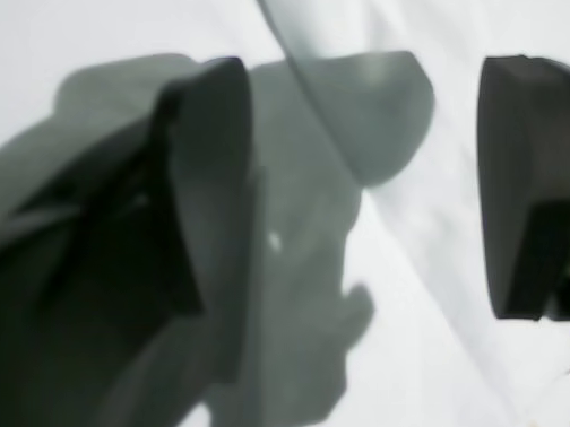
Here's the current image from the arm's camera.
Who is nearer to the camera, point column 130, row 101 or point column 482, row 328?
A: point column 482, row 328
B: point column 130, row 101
B
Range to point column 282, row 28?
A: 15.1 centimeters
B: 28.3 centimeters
A
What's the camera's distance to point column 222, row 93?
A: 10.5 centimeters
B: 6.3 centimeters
A
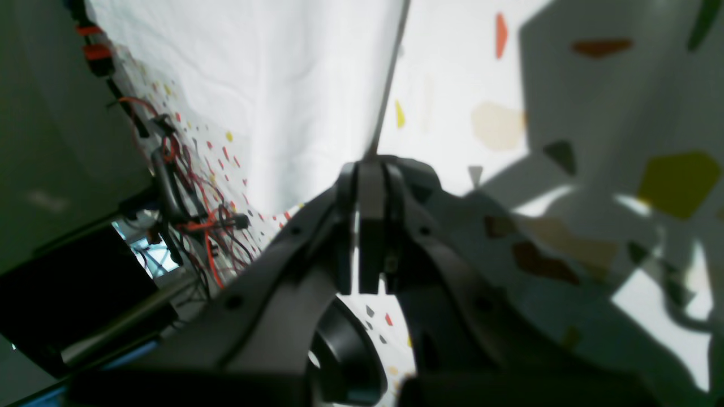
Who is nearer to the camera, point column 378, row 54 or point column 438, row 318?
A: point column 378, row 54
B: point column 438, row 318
B
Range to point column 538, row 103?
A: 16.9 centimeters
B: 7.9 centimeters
B
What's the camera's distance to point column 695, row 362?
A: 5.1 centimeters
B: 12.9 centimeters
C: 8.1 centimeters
C
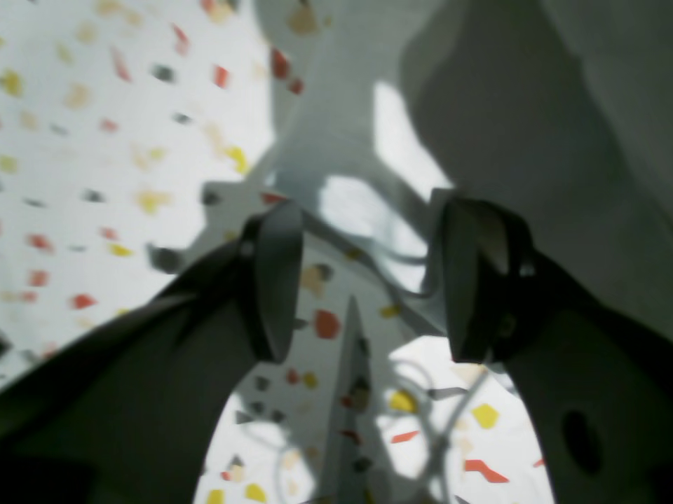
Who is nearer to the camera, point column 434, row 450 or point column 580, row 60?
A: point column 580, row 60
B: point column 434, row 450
A
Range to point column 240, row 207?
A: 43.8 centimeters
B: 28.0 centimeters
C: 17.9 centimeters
C
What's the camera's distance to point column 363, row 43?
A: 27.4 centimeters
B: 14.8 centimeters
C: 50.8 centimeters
B
